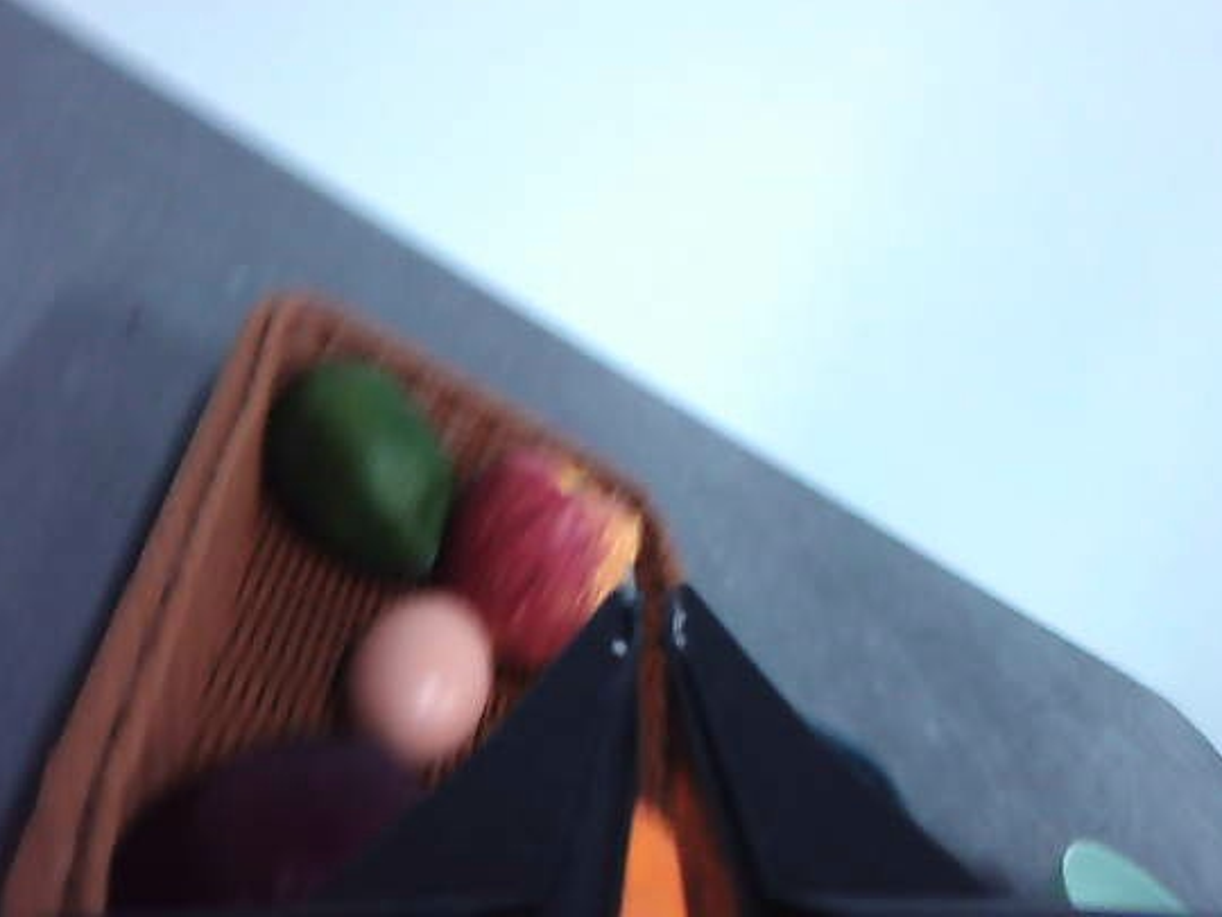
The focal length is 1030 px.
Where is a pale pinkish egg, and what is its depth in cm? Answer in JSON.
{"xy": [422, 671], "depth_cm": 30.4}
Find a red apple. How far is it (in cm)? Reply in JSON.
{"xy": [526, 551], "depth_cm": 36.4}
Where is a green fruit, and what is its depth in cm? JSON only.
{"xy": [358, 467], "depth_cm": 35.9}
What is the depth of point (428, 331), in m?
0.63
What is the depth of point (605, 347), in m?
0.80
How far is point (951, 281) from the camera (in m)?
0.82
